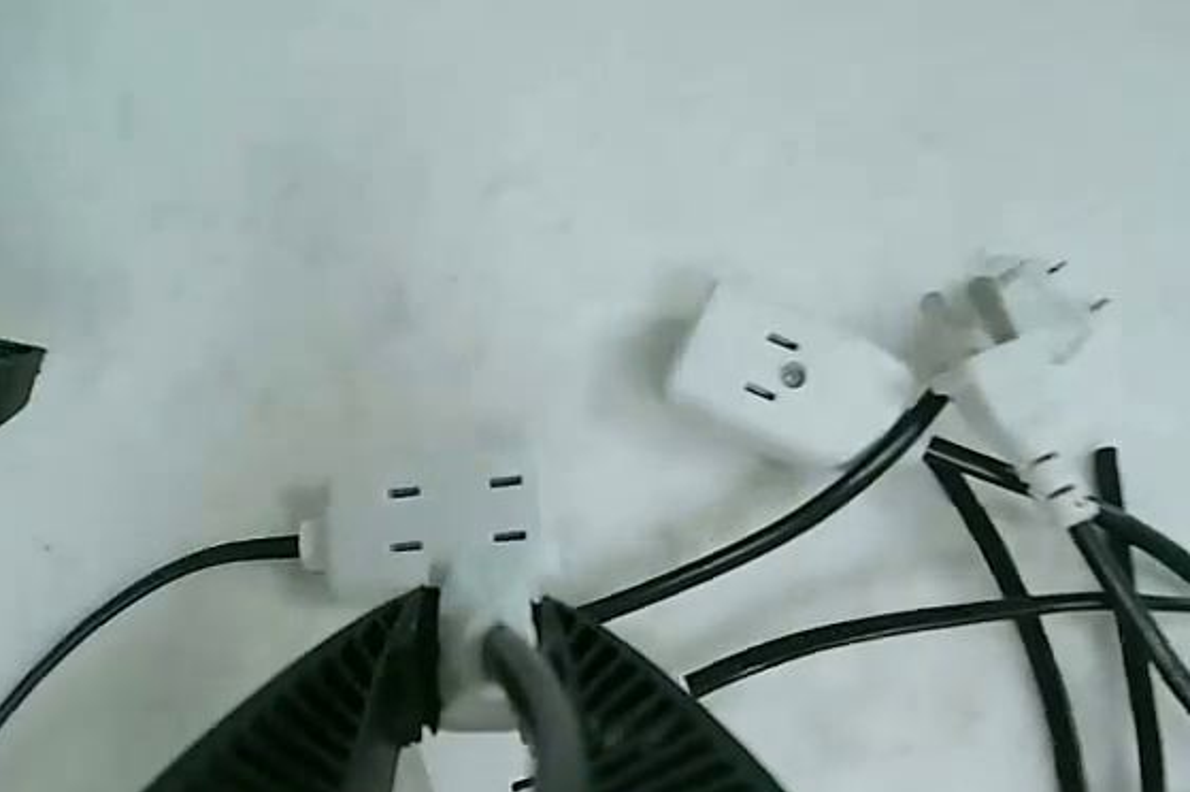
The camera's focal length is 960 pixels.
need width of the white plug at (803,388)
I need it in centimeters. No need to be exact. 3 centimeters
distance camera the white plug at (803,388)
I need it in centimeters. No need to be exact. 20 centimeters
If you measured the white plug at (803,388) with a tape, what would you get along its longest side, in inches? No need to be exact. 2 inches
